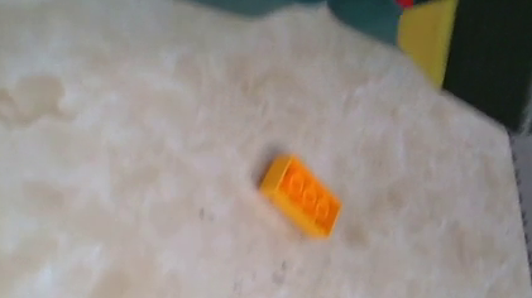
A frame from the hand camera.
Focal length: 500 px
The orange lego at pixel (290,183): how long?
Answer: close to 7.0 cm
For a two-finger grasp, how wide is the orange lego at pixel (290,183)?
Answer: roughly 3.6 cm
In this picture, how far from the camera is the orange lego at pixel (290,183)?
Answer: I'd say 35.6 cm.
